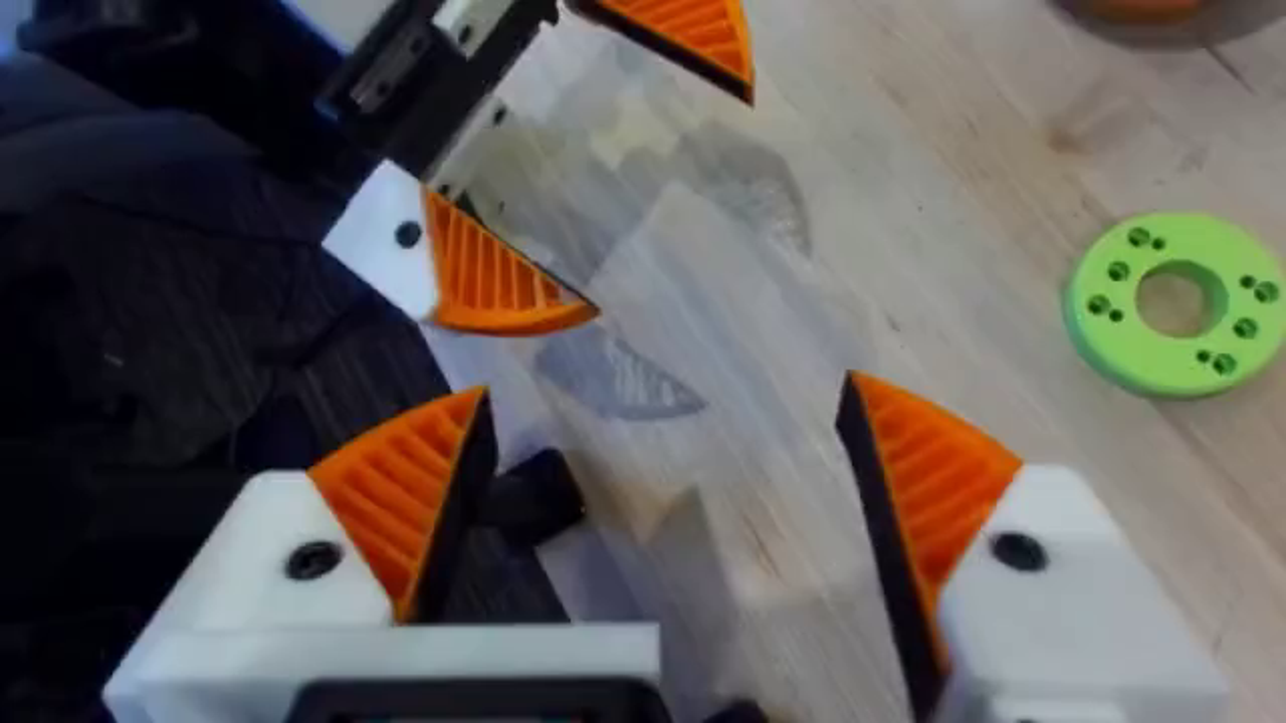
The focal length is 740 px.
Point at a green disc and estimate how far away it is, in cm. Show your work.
Pixel: (1190, 244)
Endpoints: (1174, 213), (1174, 394)
Size in pixels = 394 - 213 = 181 px
True size ≈ 8.8 cm
Depth = focal length * true size / size in pixels = 740 * 8.8 / 181 = 36.0 cm
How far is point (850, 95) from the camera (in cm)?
42.4
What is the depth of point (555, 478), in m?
0.407
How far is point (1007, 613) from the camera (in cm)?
11.0
